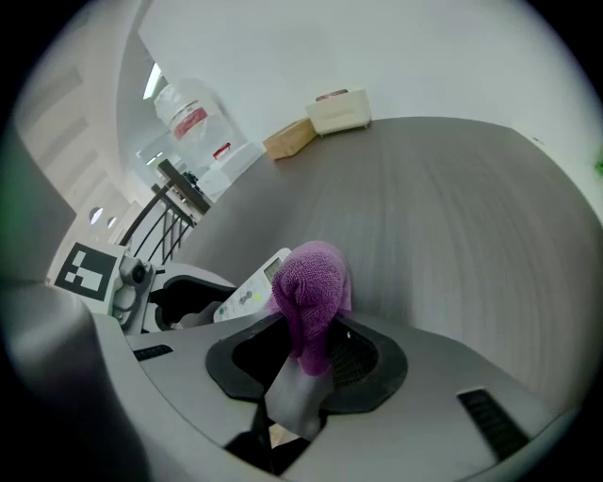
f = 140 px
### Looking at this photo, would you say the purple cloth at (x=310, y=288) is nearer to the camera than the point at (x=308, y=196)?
Yes.

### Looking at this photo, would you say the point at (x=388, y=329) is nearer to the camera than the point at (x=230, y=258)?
Yes.

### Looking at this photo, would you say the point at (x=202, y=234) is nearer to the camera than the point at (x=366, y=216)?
No.

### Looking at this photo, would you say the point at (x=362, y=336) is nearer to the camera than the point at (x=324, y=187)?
Yes.

